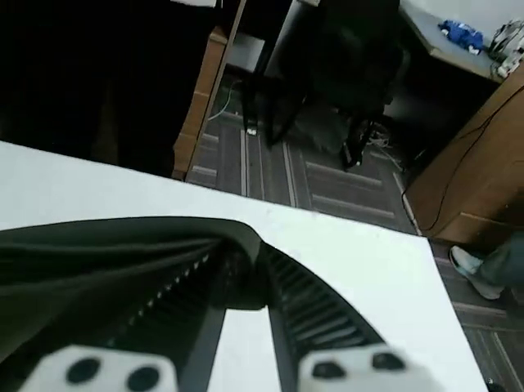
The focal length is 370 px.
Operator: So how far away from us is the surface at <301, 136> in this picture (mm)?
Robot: It's 1963mm away.
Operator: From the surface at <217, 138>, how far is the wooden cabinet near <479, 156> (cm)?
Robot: I get 114.2cm.
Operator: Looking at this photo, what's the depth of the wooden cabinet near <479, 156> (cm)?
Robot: About 156.0cm from the camera.
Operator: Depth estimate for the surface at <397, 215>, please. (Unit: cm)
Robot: 178.6cm.
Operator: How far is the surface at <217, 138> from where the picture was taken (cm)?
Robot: That's 173.1cm.
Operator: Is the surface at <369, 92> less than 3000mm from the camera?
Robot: yes
